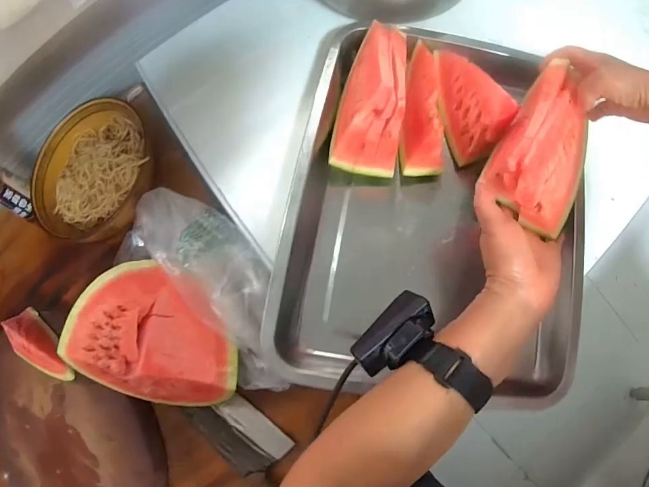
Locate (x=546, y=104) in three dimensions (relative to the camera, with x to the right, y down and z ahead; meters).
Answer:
(0.189, -0.122, 0.308)

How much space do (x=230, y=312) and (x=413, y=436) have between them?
233 mm

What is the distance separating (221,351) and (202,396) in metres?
0.062

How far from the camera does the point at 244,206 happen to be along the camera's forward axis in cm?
44.1

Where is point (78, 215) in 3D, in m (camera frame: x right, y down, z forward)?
(-0.343, -0.035, 0.501)

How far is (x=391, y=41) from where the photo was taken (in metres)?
0.380

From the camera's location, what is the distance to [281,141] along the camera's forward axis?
1.499ft

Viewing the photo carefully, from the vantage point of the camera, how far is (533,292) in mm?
281

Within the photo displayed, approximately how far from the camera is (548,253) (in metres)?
0.313

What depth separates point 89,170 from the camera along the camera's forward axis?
482 millimetres

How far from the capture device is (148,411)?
18.41 inches

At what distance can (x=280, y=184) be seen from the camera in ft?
1.463

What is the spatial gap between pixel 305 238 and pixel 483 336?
0.192m

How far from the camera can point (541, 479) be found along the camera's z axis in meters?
1.018

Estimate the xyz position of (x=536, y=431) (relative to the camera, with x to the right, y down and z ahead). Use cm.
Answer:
(62.7, 59.2, 106.4)
